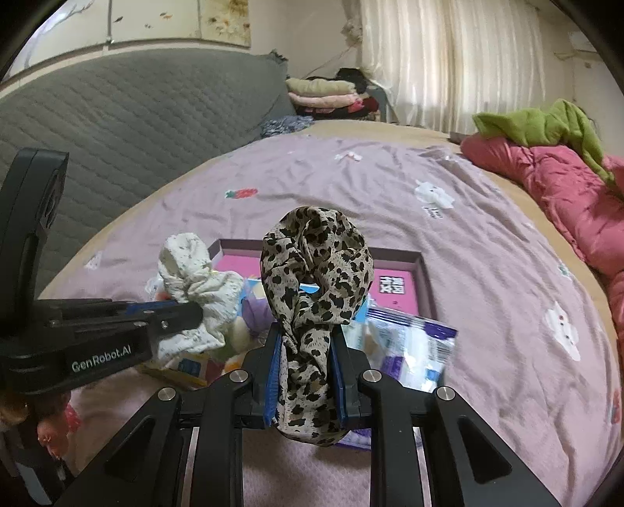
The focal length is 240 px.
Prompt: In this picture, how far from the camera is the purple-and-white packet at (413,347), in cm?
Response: about 14.2 cm

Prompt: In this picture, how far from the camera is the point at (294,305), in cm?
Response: about 10.8 cm

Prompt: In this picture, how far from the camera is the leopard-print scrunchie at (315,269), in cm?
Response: about 11.3 cm

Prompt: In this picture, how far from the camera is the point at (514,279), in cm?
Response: about 26.1 cm

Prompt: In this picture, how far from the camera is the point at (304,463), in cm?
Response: about 14.1 cm

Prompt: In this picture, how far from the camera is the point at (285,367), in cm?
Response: about 9.6 cm

